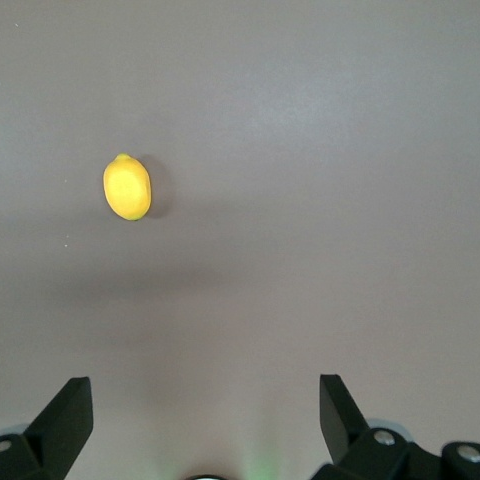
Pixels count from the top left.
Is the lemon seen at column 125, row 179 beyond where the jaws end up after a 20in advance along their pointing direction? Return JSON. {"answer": false}
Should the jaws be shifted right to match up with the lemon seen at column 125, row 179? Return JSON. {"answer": false}
